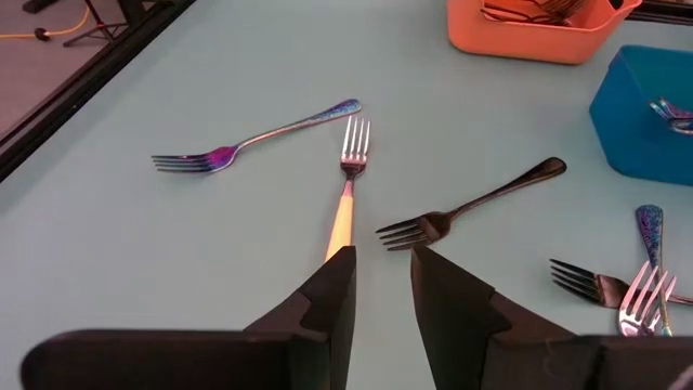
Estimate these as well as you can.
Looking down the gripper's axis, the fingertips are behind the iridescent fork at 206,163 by 0.204 m.
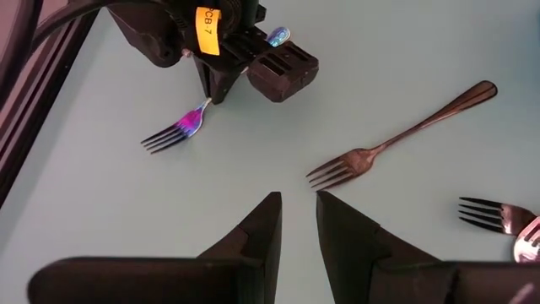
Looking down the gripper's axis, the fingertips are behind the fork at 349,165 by 0.145 m.
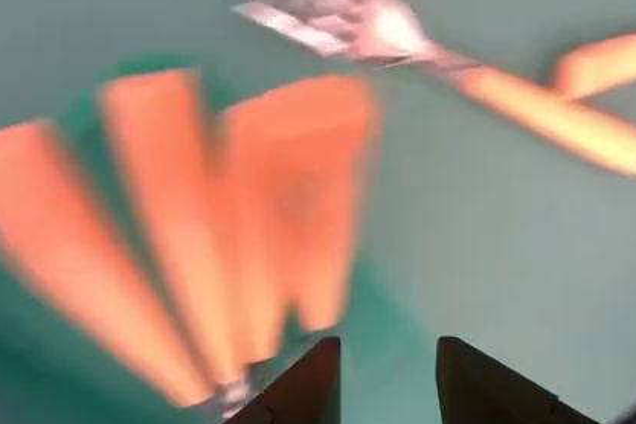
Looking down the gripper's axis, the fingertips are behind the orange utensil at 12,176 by 0.048 m.
